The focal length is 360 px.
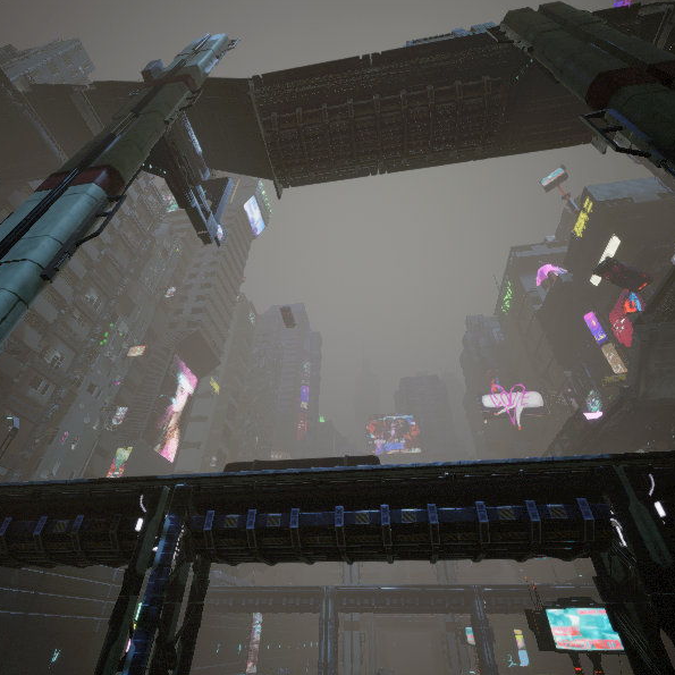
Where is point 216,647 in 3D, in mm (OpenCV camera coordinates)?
(-12923, 32947, 38291)

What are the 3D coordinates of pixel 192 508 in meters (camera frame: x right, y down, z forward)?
(-5.62, 6.63, 13.97)

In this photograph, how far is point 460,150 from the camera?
19285 mm

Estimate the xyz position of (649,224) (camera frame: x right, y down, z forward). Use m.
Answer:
(37.55, -13.63, 43.91)

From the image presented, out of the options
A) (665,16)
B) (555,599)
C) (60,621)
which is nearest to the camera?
(665,16)

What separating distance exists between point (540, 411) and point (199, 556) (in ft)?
271

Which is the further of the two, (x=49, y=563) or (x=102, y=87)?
(x=102, y=87)

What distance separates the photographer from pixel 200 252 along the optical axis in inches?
2762

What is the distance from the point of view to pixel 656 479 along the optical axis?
32.1ft

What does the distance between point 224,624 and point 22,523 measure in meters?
38.1

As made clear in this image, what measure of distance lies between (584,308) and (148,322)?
64.5m

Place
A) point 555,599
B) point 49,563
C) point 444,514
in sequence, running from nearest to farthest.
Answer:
point 444,514 < point 49,563 < point 555,599

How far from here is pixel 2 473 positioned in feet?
101

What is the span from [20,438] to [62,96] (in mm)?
32078

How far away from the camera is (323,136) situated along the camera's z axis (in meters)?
18.7

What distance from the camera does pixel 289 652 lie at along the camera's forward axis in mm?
61439

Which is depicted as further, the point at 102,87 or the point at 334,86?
the point at 102,87

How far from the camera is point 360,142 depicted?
18.8 meters

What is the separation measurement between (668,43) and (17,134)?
137ft

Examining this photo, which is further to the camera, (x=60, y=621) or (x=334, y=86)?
(x=60, y=621)

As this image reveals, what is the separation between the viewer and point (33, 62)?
35760 mm

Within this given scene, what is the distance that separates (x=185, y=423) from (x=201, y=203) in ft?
148

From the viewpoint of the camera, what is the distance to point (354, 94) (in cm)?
1826
